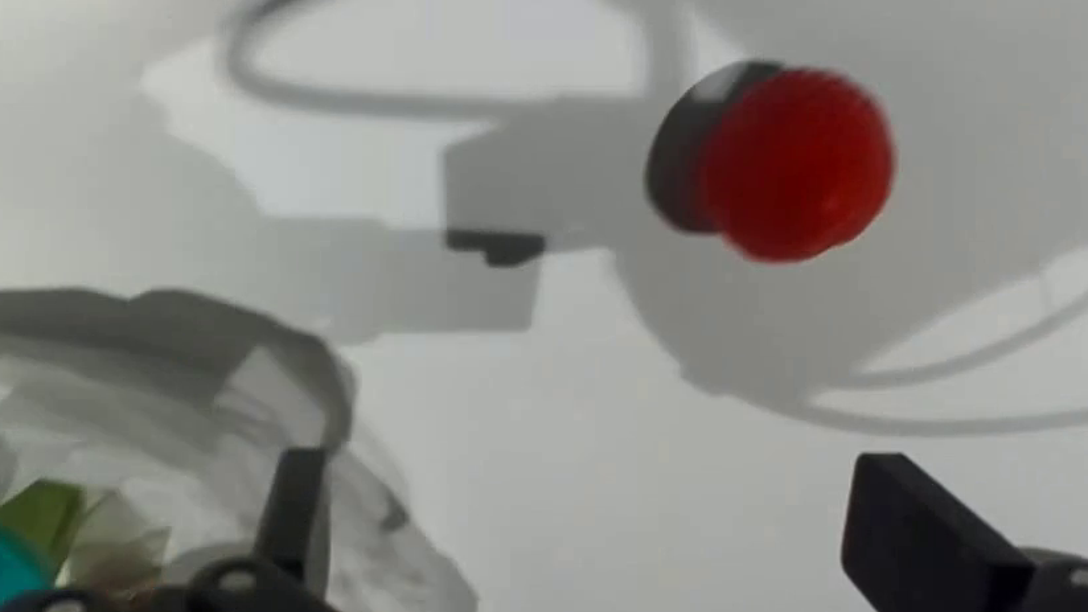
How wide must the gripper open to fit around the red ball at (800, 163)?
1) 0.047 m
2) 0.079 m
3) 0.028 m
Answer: 1)
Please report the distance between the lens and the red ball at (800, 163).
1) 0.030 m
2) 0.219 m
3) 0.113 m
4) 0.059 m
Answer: 2)
